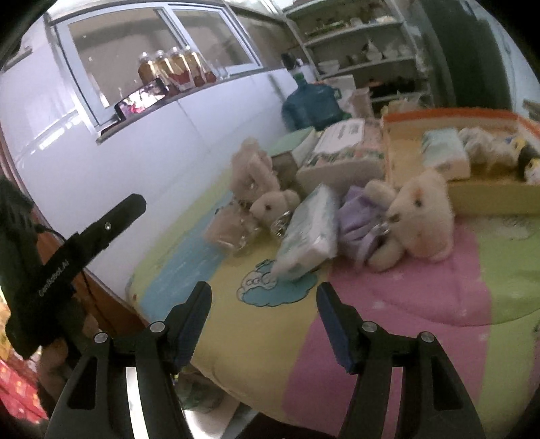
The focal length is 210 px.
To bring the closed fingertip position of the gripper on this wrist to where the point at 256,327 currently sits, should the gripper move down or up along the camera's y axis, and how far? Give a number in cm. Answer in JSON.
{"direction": "down", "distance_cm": 3.9}

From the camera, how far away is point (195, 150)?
0.518 metres

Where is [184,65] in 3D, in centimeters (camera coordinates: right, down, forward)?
(-25.3, -51.8, 45.9)

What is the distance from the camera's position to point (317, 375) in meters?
0.103

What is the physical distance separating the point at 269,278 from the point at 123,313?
0.363m

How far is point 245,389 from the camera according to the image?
118 mm

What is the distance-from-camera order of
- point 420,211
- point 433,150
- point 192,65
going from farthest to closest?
point 192,65 > point 433,150 > point 420,211

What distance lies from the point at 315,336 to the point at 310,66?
2.009 metres

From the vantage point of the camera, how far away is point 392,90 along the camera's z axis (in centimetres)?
129.0

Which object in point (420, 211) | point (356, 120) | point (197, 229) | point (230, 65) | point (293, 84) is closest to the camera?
point (420, 211)

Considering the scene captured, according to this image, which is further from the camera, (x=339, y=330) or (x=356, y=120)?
(x=356, y=120)

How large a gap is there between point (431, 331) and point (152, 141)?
56.7cm

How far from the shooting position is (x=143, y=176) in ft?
1.311

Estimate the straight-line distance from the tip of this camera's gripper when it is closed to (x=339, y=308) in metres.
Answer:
0.054

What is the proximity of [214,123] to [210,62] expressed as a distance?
0.277 m

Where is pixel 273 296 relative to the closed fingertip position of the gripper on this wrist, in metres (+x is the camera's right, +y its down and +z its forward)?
(0.006, 0.018, 0.038)

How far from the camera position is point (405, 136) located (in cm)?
24.6

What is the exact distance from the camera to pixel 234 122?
2.117 feet

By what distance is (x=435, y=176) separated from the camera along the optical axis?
108mm

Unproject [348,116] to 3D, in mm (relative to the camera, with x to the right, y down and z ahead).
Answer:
(505, -698, 1060)

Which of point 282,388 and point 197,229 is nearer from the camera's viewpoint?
point 282,388

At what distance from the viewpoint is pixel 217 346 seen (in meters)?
0.153

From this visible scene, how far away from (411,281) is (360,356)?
86 mm

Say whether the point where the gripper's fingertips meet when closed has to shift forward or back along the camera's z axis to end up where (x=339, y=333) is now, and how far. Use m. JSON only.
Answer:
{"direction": "back", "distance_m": 0.055}

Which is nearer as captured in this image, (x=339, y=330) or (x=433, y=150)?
(x=339, y=330)

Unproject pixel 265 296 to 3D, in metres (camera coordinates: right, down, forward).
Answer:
(-0.001, 0.056, 0.172)

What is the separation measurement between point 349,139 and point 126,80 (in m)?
0.684
